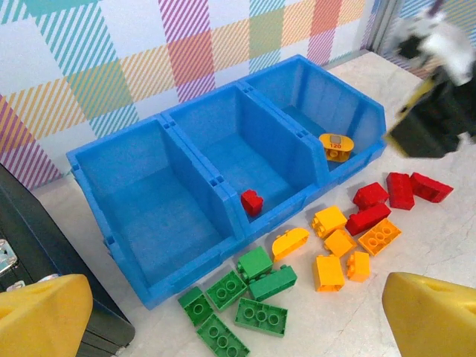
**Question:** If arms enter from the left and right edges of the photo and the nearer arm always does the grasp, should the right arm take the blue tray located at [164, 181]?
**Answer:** no

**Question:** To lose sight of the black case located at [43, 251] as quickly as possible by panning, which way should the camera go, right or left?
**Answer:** right

